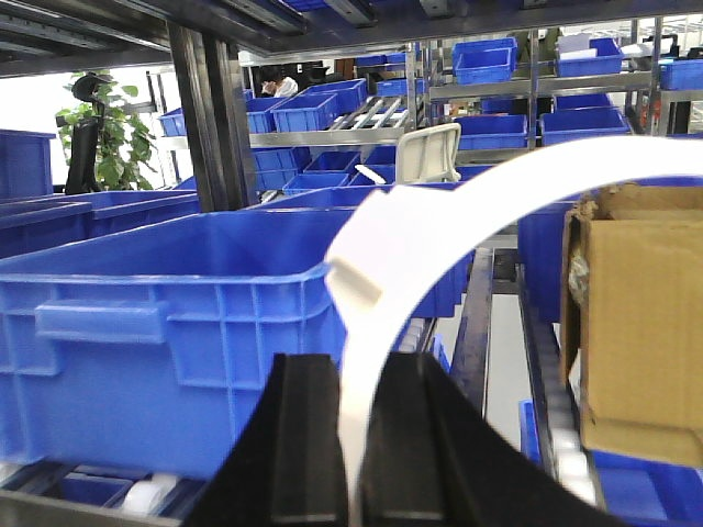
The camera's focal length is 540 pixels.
> How far off is the cardboard box at (636,328) from whoever took this picture? Answer in metres. Round it. Just the number.
0.41
> Is the point at (238,136) less than 0.7 m from the camera? True or false?
False
> Distance of the point at (28,344) from the lens? Answer in metres. Round it. Just the number.
0.42
> Compute the depth of the point at (673,373) in camera coordinates. Answer in metres. Round it. Just the number.
0.40
> Please tell me the depth of the point at (244,23) as seen from the camera. Answer in metres. Round it. Just the number.
0.98
> What's the depth of the point at (178,362) in this frame? Answer in metres. Round it. Just the number.
0.39
